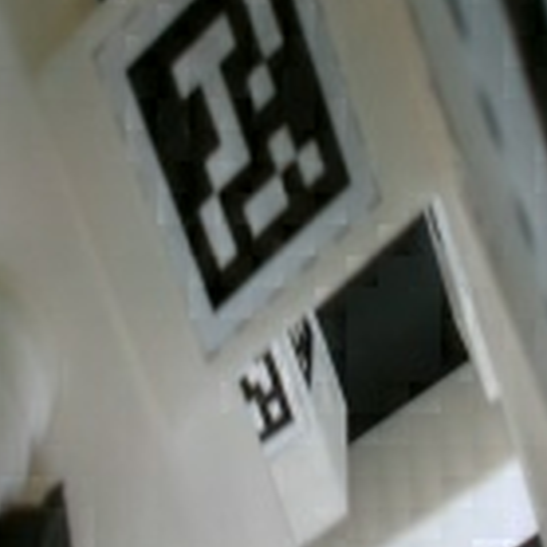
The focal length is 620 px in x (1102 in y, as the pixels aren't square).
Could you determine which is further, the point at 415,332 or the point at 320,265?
the point at 415,332

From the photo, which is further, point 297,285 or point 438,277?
point 438,277

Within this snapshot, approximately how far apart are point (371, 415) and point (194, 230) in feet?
0.468

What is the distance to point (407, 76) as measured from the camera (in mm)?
80

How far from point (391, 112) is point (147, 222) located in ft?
0.112

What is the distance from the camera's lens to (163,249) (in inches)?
3.41

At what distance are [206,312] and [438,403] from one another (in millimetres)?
136

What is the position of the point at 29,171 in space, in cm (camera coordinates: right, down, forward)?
(-3.2, -0.8, 8.3)

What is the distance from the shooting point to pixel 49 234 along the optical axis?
0.083 m

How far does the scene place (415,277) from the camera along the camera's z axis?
7.93 inches

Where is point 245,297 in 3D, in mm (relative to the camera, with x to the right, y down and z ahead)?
(-4, 2, 88)

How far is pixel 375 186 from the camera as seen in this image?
3.30 inches

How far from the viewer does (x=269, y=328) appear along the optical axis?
0.089 meters

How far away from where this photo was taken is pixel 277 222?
0.085 metres

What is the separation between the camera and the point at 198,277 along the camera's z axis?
0.288 feet

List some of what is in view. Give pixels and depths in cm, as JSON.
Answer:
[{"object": "tag", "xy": [245, 120], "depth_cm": 8.2}]
